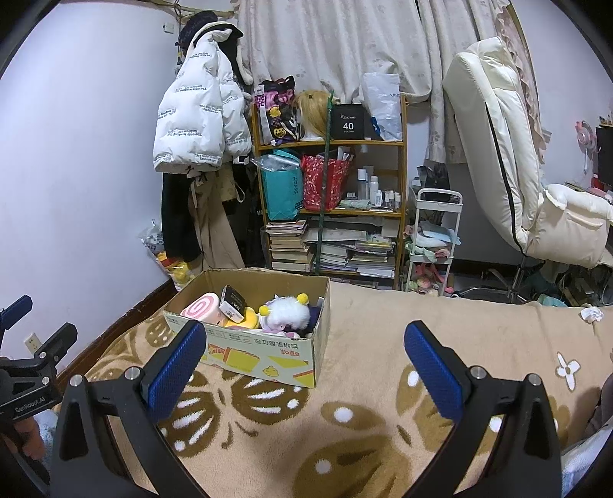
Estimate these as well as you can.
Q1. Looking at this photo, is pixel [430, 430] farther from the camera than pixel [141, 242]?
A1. No.

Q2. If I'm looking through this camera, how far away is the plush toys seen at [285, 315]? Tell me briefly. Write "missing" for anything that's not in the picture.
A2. The camera is 32.7 cm from the plush toys seen at [285, 315].

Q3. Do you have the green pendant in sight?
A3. No.

